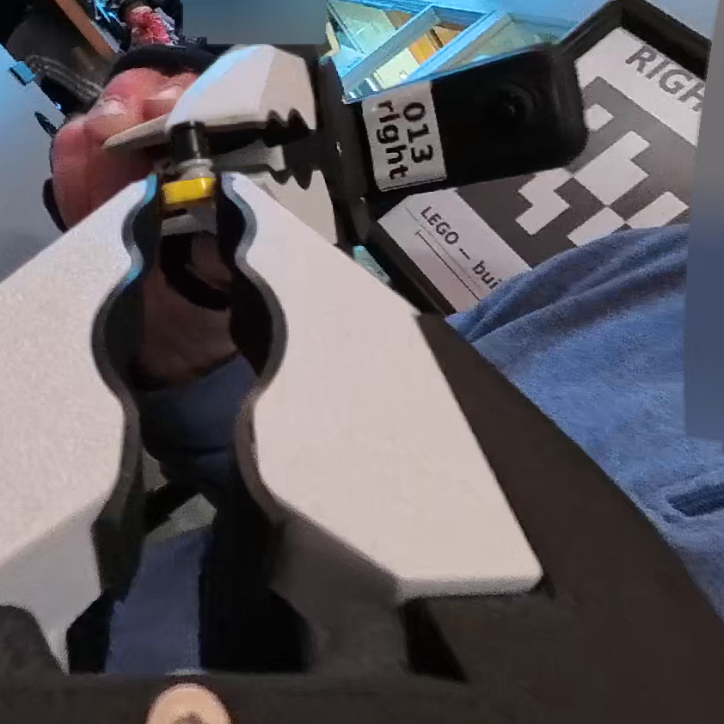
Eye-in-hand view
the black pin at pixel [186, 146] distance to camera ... 13.5 cm
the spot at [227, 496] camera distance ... 36.2 cm
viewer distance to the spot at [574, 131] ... 25.5 cm
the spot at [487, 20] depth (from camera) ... 422.9 cm
